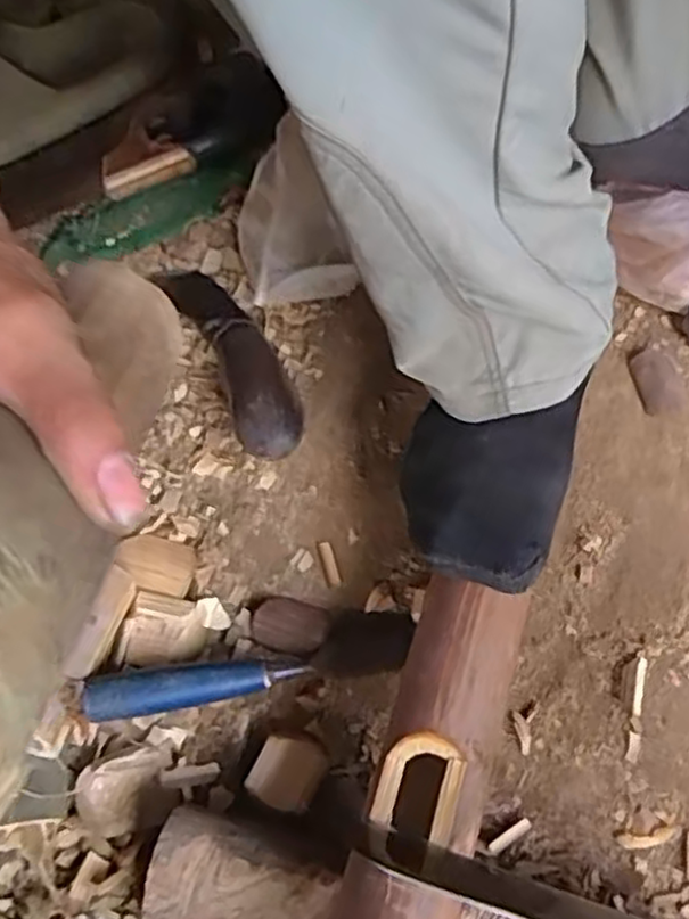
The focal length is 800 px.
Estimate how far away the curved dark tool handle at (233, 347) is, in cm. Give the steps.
Endpoints: (189, 271), (290, 455)
Real size ≈ 14.8 cm
Apparent size = √((290 − 189)² + (455 − 271)²) = 210 px
Depth = focal length × real size ÷ apparent size = 800 × 14.8 ÷ 210 = 56.4 cm
